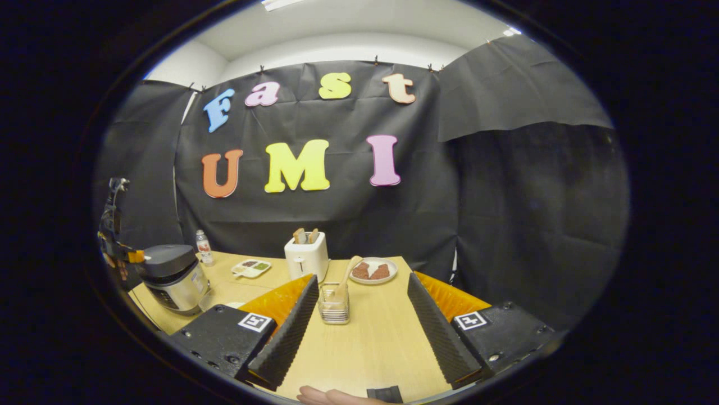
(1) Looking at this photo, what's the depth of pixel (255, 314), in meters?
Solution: Approximately 0.067 m.
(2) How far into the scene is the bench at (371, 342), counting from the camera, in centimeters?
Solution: It's 29.7 cm away.
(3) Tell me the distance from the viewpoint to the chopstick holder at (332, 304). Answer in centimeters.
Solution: Depth: 37.2 cm.
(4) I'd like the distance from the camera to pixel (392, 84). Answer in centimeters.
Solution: Estimated at 88.7 cm.
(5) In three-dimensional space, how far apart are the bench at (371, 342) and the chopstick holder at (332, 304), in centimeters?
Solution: Close to 14.6 cm.
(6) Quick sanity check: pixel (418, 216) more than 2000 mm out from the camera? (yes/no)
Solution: no
